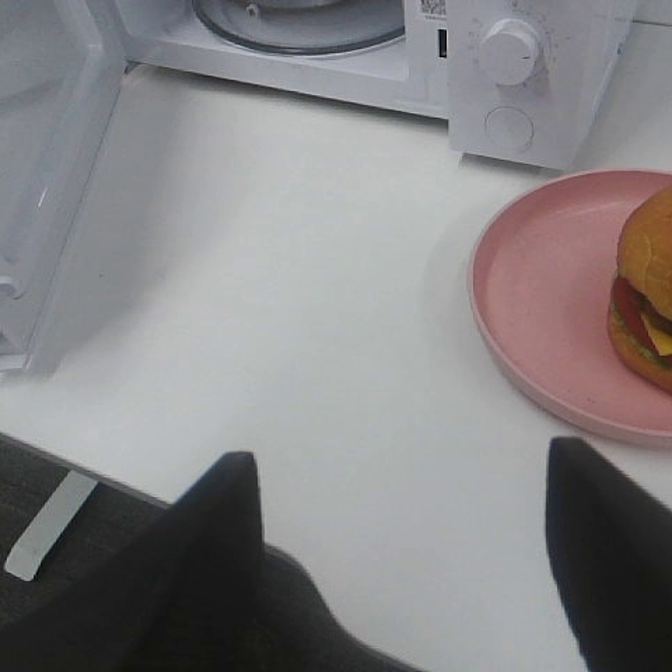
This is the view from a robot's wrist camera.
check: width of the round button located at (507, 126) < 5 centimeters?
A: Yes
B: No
A
